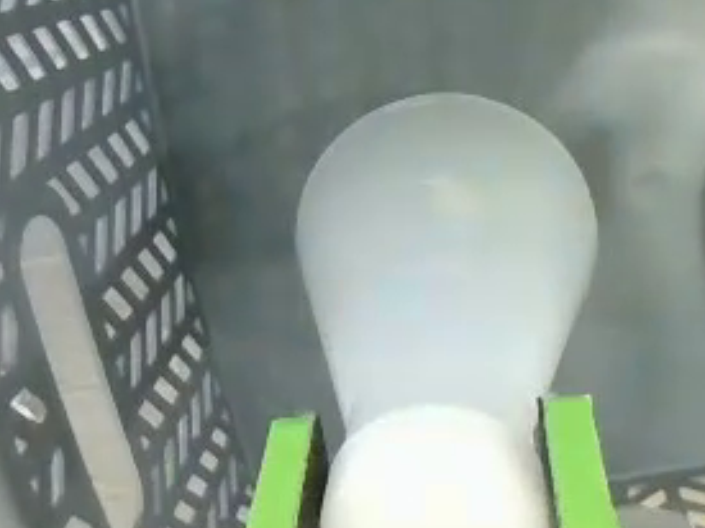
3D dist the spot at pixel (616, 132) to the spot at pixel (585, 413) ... 13.6 centimetres
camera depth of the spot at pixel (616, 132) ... 25.5 centimetres
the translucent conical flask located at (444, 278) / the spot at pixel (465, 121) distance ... 7.3 centimetres
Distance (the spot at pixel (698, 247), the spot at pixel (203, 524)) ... 17.0 centimetres
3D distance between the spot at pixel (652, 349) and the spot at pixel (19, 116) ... 19.8 centimetres
